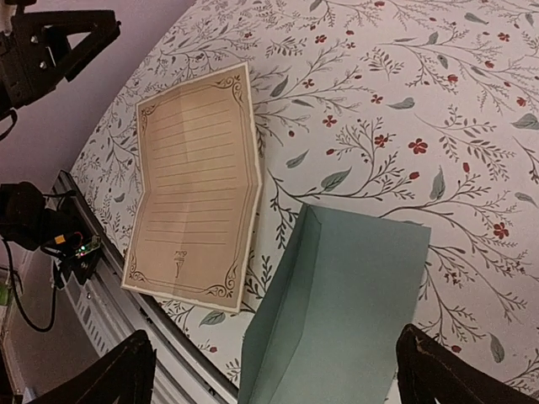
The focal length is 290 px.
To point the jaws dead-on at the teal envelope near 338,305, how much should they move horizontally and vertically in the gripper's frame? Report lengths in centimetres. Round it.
It's 5 centimetres to the right and 8 centimetres down in the gripper's frame.
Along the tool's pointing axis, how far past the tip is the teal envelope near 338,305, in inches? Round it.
Around 4 inches forward.
